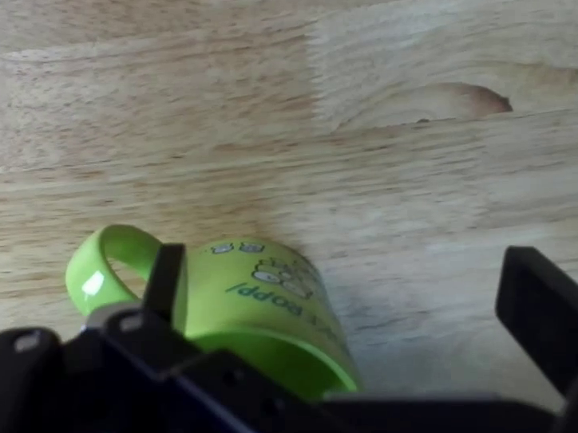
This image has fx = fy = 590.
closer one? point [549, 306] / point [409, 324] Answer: point [549, 306]
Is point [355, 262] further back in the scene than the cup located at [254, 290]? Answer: yes
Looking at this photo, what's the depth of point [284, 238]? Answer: 26.6 cm
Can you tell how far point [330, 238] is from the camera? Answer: 26.7 cm
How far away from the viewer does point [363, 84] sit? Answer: 25.1 cm
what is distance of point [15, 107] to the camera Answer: 24.3 cm
